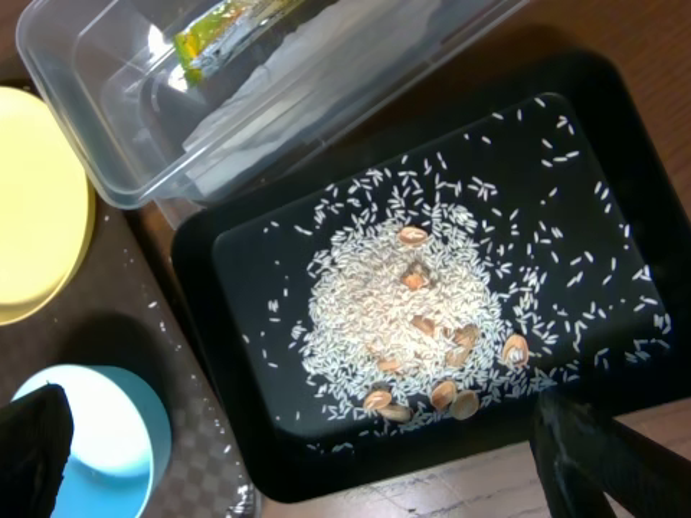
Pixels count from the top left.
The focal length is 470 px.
Panning which way, left or right, would be a mistake if you want the black tray at (576,84) centred in the shot?
Answer:
Left
In standard image coordinates, is the x value of the black tray at (576,84) less than half the image width?
Answer:
No
